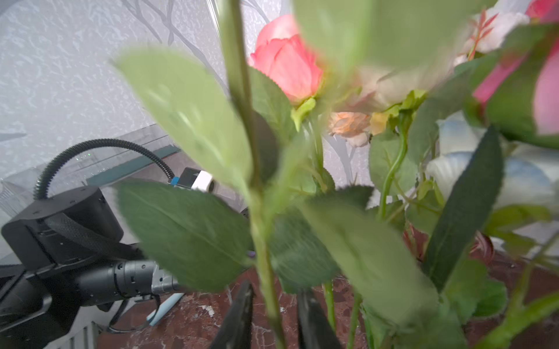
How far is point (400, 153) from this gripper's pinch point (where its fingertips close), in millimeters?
118

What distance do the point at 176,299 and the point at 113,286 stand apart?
391 mm

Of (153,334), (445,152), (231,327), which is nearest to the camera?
(231,327)

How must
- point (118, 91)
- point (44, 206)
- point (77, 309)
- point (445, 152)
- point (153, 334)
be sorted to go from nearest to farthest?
point (445, 152)
point (44, 206)
point (77, 309)
point (153, 334)
point (118, 91)

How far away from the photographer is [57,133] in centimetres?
46.3

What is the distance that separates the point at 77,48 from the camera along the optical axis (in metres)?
0.463

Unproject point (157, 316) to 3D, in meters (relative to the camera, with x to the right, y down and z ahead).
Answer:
(-0.290, 0.329, 0.490)

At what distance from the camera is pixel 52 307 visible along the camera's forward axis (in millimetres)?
184

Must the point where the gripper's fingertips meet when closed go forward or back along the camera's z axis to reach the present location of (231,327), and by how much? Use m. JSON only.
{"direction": "back", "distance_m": 0.029}

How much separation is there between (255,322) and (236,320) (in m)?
0.448

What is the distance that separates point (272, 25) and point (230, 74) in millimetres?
96

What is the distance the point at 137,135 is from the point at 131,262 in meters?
0.471

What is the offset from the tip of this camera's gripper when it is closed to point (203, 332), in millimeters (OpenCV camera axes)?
(-160, 285, 354)

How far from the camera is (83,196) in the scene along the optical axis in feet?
0.644

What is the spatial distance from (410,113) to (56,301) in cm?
34.4

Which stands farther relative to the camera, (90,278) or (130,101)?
(130,101)

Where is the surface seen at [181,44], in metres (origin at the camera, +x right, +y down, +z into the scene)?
(-0.287, -0.383, 0.612)

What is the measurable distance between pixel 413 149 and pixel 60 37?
0.709m

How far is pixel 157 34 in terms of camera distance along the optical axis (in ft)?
1.859

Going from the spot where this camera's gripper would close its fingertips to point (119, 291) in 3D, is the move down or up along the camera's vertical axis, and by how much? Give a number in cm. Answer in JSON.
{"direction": "down", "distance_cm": 6.6}

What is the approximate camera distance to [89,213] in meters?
0.191

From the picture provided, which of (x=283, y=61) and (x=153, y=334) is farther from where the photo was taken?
(x=153, y=334)

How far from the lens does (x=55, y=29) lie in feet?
1.428

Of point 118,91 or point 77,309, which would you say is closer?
point 77,309

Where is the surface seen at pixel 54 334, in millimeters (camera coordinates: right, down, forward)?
(-211, 143, 188)

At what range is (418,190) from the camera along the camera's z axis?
13.6 centimetres

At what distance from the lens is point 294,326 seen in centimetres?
40.8
